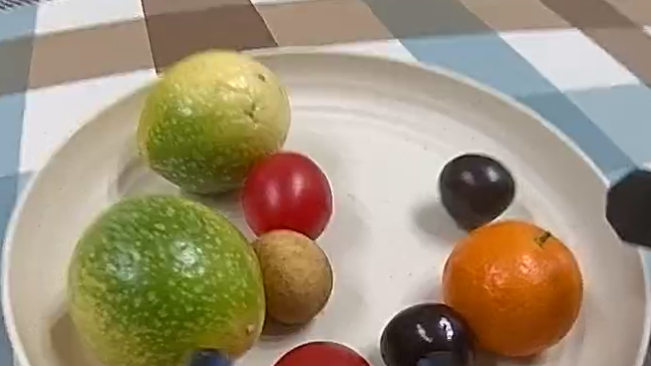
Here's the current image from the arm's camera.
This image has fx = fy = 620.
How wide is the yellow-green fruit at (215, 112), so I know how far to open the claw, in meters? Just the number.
0.057
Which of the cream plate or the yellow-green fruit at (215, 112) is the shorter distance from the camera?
yellow-green fruit
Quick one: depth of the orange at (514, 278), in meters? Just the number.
0.178
